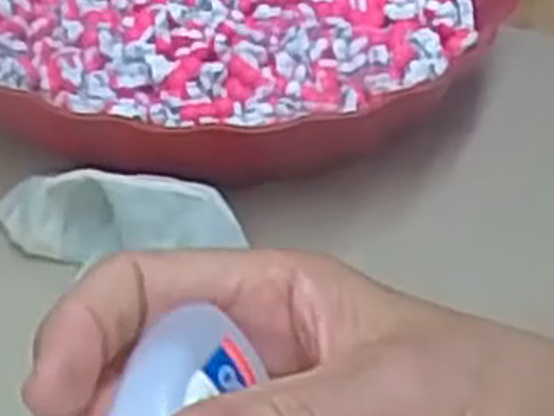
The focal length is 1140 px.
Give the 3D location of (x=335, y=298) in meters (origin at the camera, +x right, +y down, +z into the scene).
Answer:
(0.013, 0.021, 0.259)

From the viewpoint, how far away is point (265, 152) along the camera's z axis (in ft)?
1.247

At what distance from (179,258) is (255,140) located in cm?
11.4

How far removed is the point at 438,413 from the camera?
23.4 cm

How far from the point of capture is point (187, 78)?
1.416ft

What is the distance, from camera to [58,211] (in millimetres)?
376

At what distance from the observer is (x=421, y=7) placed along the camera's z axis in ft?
1.513

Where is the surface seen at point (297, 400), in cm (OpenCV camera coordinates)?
(0.4, 3.8, 22.4)

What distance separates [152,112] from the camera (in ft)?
1.389

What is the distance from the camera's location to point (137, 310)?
25.2cm

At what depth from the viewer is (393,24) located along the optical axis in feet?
1.491

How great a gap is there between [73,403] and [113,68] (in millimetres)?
241

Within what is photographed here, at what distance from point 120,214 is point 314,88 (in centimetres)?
9.3

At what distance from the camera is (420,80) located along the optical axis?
425mm

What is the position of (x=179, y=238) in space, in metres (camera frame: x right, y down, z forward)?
(-0.032, 0.010, 0.370)
